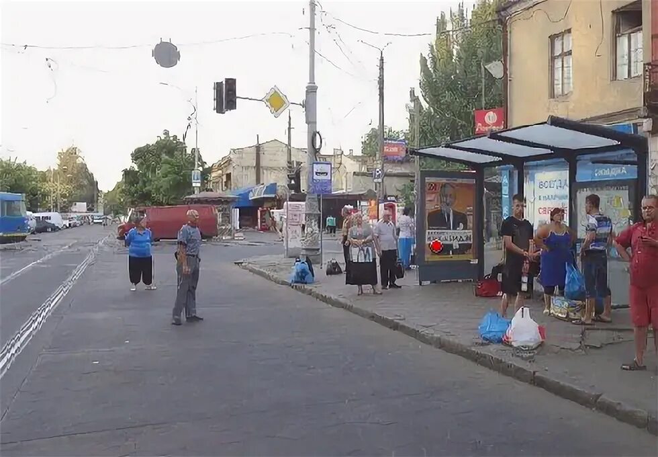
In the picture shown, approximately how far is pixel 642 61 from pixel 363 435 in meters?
11.5

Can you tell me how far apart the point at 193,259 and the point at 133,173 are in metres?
66.3

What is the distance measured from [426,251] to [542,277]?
4.18m

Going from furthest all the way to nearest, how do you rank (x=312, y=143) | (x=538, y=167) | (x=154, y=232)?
(x=154, y=232) → (x=312, y=143) → (x=538, y=167)

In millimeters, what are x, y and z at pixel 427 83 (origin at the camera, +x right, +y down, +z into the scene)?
(4709, -6927, 33219)

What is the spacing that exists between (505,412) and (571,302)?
4241 millimetres

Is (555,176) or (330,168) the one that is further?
(330,168)

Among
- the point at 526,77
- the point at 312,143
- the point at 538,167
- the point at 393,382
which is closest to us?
the point at 393,382

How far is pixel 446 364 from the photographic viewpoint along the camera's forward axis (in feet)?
25.9

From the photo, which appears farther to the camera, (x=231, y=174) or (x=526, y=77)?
(x=231, y=174)

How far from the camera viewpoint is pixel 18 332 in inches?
393

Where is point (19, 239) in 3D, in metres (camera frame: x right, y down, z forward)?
(-17.43, 0.62, 39.03)

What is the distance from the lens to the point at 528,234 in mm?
9812

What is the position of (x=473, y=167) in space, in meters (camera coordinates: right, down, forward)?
(3.01, -1.26, 14.44)

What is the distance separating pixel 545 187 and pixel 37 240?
38999 mm

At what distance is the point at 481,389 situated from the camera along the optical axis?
6.76m

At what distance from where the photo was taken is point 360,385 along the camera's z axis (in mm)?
6844

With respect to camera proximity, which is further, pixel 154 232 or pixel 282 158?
pixel 282 158

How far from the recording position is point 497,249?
1384 centimetres

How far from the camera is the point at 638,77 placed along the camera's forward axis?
45.3 feet

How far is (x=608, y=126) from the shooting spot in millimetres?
14031

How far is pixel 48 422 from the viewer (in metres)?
5.68

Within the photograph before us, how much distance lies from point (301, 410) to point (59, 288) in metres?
11.6
